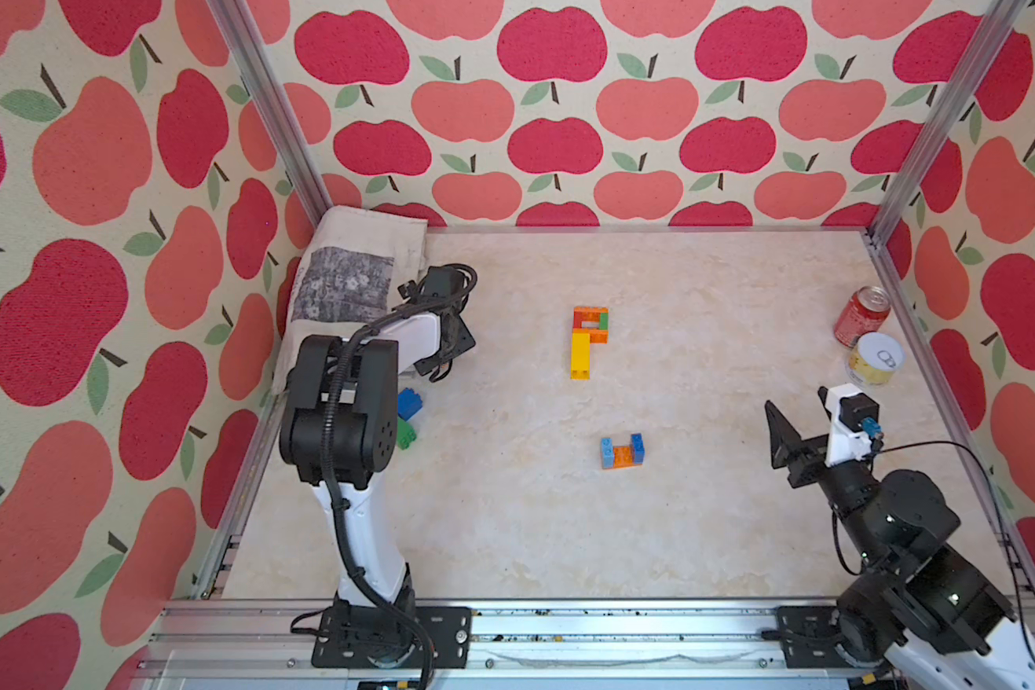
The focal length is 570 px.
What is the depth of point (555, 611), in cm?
78.9
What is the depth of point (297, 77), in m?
1.008
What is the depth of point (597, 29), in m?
0.966
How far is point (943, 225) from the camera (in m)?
1.064
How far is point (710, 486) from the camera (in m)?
0.888
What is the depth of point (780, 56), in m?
1.002
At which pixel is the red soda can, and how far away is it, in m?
(867, 310), 0.965 m
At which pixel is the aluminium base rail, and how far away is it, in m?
(530, 669), 0.735 m
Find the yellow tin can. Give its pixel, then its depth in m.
(873, 359), 0.962 m
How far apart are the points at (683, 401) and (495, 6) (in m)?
0.725
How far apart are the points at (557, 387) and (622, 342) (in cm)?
15.2
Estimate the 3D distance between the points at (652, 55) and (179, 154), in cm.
74.5
